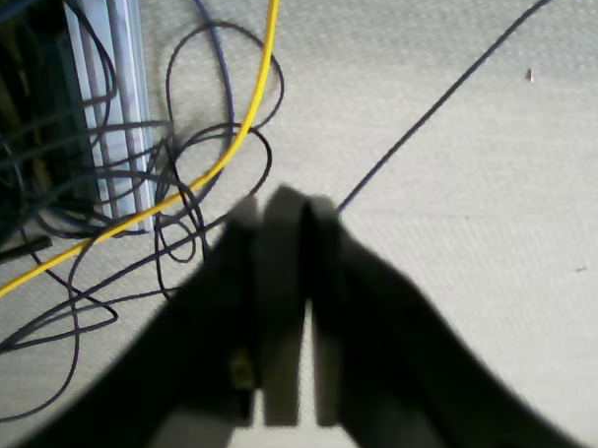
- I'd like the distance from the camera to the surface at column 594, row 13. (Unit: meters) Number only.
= 0.564
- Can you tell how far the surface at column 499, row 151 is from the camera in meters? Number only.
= 0.639
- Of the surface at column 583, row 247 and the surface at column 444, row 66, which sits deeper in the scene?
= surface at column 583, row 247
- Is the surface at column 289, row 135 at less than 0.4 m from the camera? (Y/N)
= N.
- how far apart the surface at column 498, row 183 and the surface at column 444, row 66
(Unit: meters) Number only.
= 0.163
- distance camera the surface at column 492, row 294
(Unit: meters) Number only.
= 0.745
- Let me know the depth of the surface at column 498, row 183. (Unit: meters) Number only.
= 0.660
